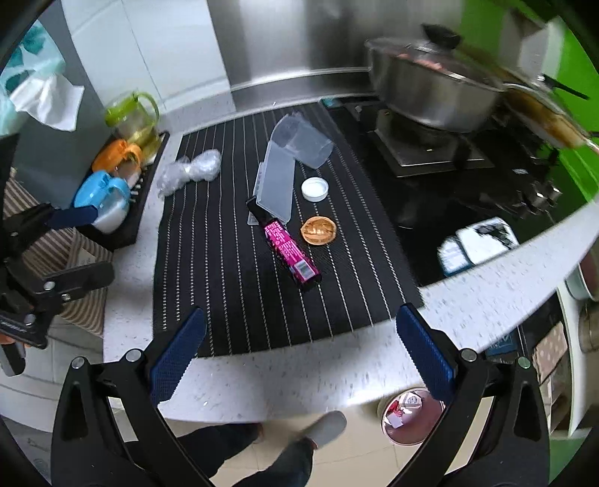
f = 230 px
Quick check: the white cap @ (315, 188) wider than 8.1 cm?
A) No
B) Yes
=> A
Measure the straight-line distance from the steel pot @ (423, 81) to the white cap @ (315, 188).
A) 19.5 cm
B) 7.7 cm
C) 12.3 cm
=> A
